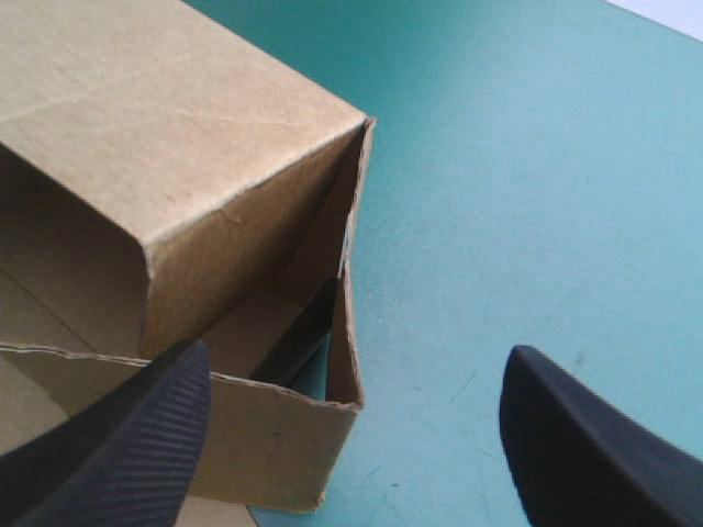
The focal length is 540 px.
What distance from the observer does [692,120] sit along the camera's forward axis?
463mm

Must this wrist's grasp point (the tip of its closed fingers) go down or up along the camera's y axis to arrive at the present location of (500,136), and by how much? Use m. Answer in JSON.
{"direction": "up", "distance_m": 0.114}

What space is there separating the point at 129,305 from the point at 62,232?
0.07 m

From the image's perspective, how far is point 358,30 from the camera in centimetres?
47.8

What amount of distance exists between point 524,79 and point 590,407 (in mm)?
425

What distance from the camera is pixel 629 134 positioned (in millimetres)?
449

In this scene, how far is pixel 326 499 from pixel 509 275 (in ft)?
0.62

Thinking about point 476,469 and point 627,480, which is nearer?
point 627,480

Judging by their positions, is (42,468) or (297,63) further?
(297,63)

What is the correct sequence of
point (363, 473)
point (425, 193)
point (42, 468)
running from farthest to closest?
point (425, 193)
point (363, 473)
point (42, 468)

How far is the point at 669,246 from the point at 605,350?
0.10m

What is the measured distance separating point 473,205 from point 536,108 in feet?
0.38

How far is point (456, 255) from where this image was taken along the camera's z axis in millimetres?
383

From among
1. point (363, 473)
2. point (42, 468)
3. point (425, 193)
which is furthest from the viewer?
point (425, 193)

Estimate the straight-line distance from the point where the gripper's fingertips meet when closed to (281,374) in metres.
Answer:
0.20

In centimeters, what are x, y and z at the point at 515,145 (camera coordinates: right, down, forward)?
(13.2, -7.4, 43.4)

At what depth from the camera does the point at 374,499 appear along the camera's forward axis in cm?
30.6

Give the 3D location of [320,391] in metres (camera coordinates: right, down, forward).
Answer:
(-0.018, 0.093, 0.328)

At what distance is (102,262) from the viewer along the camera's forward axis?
356mm

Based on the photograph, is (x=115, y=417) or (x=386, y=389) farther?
(x=386, y=389)

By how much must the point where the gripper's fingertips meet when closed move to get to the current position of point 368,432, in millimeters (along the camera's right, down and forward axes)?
(9, 83, 200)

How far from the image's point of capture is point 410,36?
18.92 inches

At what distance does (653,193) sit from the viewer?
1.388ft

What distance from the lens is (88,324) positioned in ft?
1.10

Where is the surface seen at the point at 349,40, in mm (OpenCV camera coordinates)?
(0, -172, 472)

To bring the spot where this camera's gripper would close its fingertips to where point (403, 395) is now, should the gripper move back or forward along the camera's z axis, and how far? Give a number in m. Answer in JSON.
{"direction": "forward", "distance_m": 0.212}

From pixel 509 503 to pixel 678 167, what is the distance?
297mm
